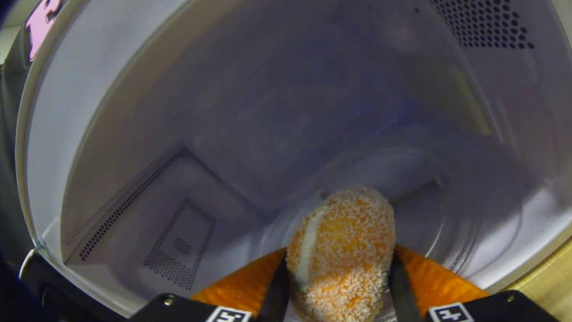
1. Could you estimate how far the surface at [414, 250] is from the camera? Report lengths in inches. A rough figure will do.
around 6 inches
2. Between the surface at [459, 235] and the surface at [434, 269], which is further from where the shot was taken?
the surface at [459, 235]
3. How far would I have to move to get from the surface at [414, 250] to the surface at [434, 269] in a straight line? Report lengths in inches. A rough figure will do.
around 3 inches
